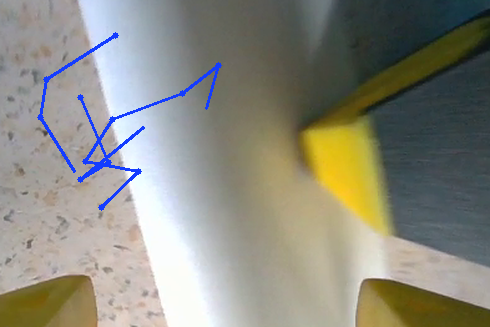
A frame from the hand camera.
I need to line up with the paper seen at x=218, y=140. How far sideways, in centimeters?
left by 0.2
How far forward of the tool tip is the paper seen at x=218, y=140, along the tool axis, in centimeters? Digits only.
6.3
